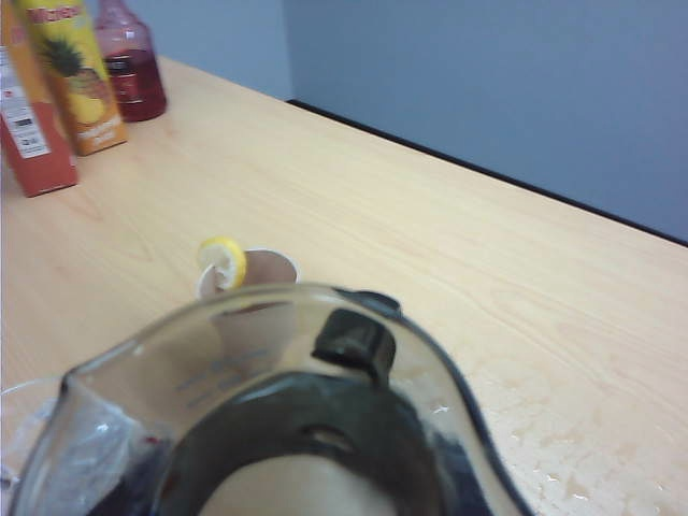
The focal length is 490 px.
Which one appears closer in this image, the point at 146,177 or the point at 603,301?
the point at 603,301

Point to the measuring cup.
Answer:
(281, 431)

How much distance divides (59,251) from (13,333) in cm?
12.1

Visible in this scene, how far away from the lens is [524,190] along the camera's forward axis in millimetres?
611

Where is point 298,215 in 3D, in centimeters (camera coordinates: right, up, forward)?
(-6.2, 4.9, 58.5)

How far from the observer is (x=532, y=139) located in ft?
5.554

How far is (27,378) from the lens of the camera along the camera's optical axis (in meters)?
0.415

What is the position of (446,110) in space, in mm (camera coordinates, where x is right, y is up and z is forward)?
(370, 561, 1879)

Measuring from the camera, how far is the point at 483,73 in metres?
1.691

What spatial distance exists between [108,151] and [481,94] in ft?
4.509

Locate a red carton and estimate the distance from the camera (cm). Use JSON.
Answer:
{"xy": [31, 108], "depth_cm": 56.2}

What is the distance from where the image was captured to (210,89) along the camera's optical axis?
0.893m

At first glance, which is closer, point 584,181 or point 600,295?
point 600,295

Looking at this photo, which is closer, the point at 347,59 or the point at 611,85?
the point at 611,85

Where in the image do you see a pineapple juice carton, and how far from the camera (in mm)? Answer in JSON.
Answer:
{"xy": [79, 75], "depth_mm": 647}

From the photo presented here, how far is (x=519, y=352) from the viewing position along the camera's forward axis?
0.422 metres

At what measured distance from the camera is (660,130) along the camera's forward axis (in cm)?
139.4

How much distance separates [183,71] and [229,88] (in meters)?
0.141

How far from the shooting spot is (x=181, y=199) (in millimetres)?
619

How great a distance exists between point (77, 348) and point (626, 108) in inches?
60.15

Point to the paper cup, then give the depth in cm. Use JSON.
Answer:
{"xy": [253, 274], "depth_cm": 39.3}

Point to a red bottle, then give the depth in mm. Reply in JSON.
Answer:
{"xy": [132, 63], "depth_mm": 745}
